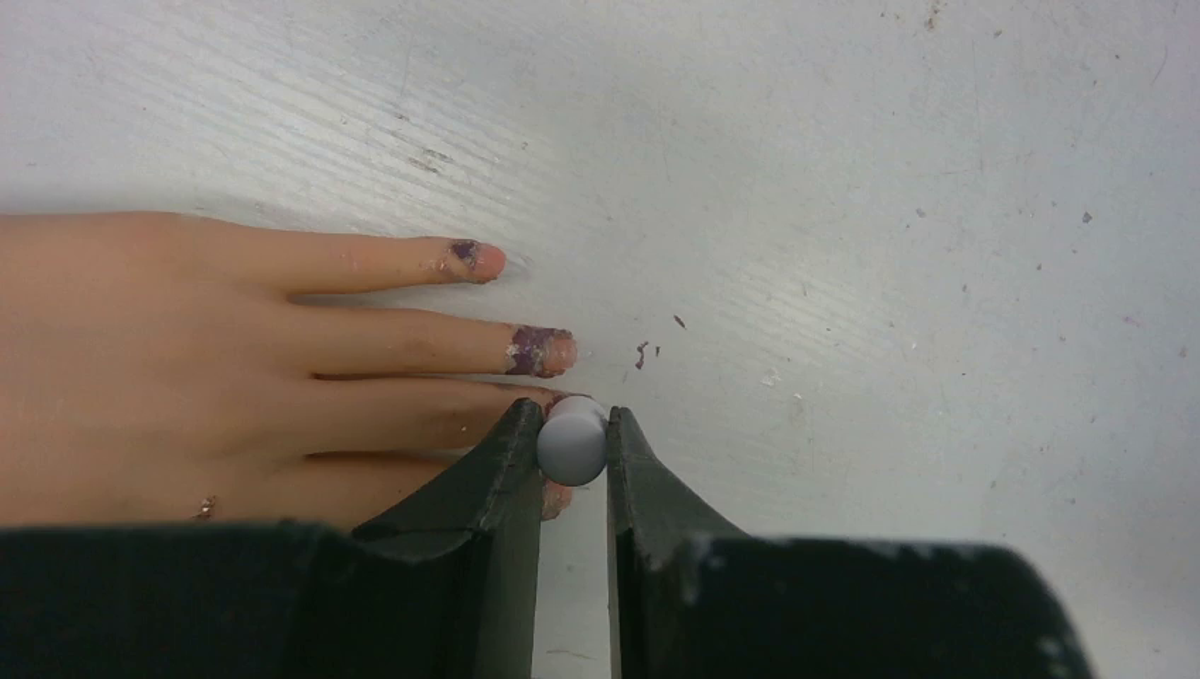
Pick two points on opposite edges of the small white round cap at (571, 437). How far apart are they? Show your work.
Actual size: about 1.9 cm
Opposite edges: (569, 486), (573, 397)
Apparent size = sqrt((573 - 569)^2 + (486 - 397)^2) = 89 px
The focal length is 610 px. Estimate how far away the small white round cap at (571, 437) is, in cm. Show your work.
Depth = focal length * actual size / apparent size = 610 * 1.9 / 89 = 13.0 cm
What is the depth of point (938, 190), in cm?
21.9
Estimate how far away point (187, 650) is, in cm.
3.0
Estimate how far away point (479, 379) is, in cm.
16.8
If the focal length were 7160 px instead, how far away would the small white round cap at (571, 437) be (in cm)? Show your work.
Depth = focal length * actual size / apparent size = 7160 * 1.9 / 89 = 152.9 cm
